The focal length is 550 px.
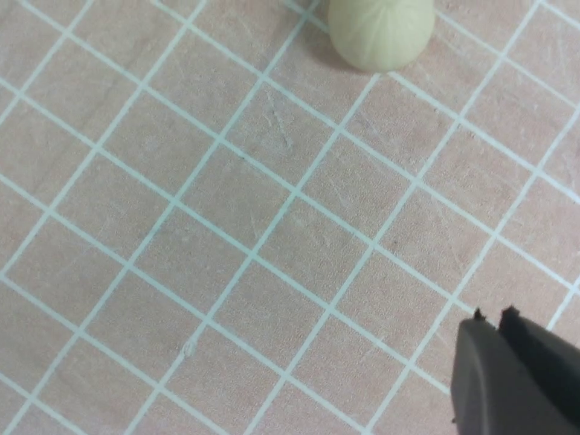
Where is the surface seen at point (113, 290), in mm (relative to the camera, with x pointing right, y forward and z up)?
(-89, 274, -37)

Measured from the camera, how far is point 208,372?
0.890 feet

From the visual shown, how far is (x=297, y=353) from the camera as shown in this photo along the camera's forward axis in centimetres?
27.4

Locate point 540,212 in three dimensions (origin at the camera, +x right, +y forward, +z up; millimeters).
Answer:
(130, 288, 2)

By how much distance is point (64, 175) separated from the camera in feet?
0.917

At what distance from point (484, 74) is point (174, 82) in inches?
6.44

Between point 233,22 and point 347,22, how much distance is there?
64mm

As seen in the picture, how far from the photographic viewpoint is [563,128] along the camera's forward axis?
0.964 ft

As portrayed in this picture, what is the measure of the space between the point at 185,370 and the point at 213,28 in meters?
0.178

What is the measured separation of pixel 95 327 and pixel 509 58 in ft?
0.840

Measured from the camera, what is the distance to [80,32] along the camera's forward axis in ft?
0.947

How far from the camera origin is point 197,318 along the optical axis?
0.274 m

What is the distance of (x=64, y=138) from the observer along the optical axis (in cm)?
28.2

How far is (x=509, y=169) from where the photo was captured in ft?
0.954

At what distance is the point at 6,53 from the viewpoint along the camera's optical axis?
286 mm

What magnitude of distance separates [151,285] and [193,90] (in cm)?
10.4

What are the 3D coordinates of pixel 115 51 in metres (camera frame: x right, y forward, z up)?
(-0.092, 0.288, 0.087)

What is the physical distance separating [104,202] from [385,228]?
0.475ft
